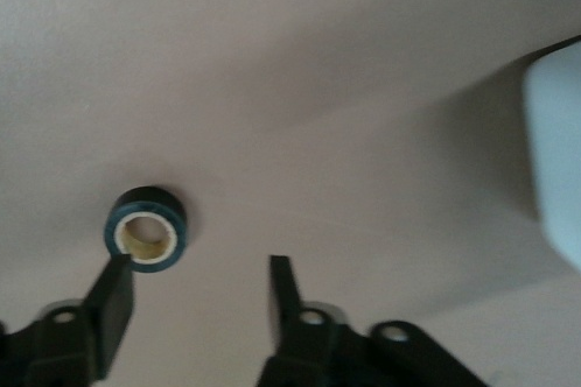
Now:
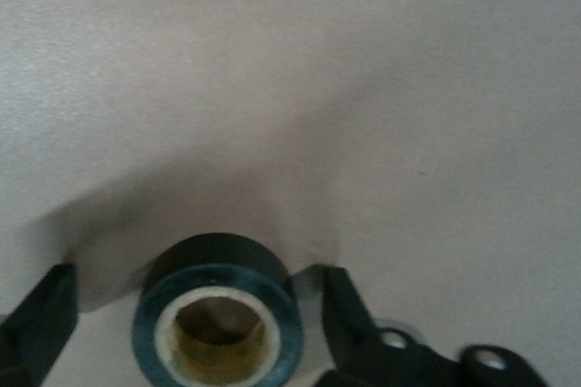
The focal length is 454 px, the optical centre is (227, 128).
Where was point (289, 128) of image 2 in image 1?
[181, 146]
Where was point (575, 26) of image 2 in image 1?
[318, 114]
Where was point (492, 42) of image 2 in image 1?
[279, 117]
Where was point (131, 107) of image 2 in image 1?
[104, 128]
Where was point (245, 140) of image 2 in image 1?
[159, 149]
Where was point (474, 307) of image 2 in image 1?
[269, 241]
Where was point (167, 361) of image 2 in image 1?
[111, 251]
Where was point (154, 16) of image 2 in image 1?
[119, 89]
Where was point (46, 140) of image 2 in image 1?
[60, 139]
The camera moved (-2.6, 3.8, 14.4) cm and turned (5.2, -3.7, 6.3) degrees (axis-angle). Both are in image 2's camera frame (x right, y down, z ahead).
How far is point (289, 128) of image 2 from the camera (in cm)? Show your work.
In image 1: (181, 146)
Lens distortion: small
Without the rotation = (181, 146) rotated by (-5.2, 3.7, -6.3) degrees = (215, 191)
Shift in x = 215 - 289 = -74 px
Pixels from centre = 215 - 227 = -12 px
Depth = (focal length * move right - pixels from centre * move ahead) / shift = (454 * (-2.6) - (-12) * 14.4) / (-74) = (-1180.4 - (-172.8)) / (-74) = -1007.6 / (-74) = 13.6 cm
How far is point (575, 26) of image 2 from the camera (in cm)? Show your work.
In image 1: (318, 114)
Lens distortion: small
Without the rotation = (318, 114) rotated by (-5.2, 3.7, -6.3) degrees = (349, 144)
Shift in x = 349 - 575 = -226 px
Pixels from centre = 349 - 227 = 122 px
Depth = (focal length * move right - pixels from centre * move ahead) / shift = (454 * (-2.6) - 122 * 14.4) / (-226) = (-1180.4 - 1756.8) / (-226) = -2937.2 / (-226) = 13.0 cm
